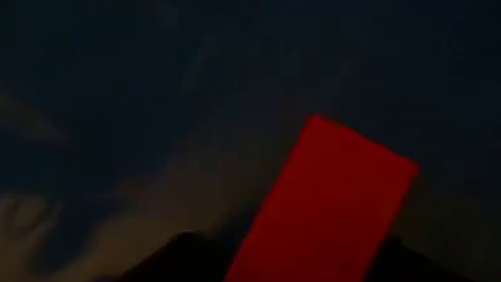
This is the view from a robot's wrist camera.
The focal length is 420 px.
(1) The gripper needs to line up with the red block located at (330, 207); what side-to-side move does that take in centimeters?
Solution: 1.1 right
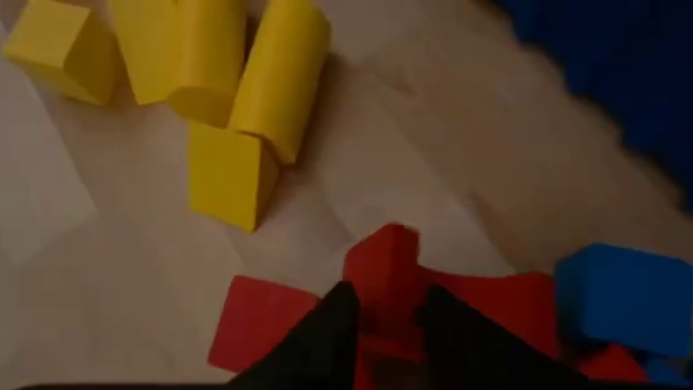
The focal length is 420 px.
(2) The gripper needs to line up with the red block located at (267, 306); what side-to-side move does that take in centimeters?
Solution: 3.6 left
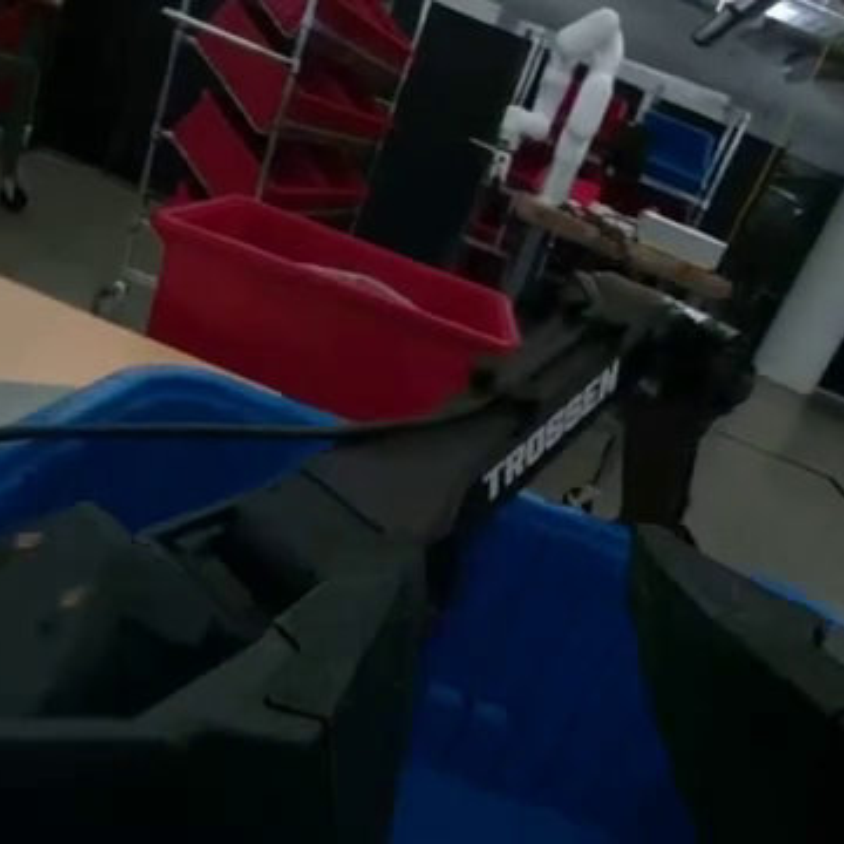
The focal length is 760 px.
(3) The gripper needs to line up with the blue bin located at (535, 765); what side-to-side move does that take in centimeters?
Solution: 3.7 right
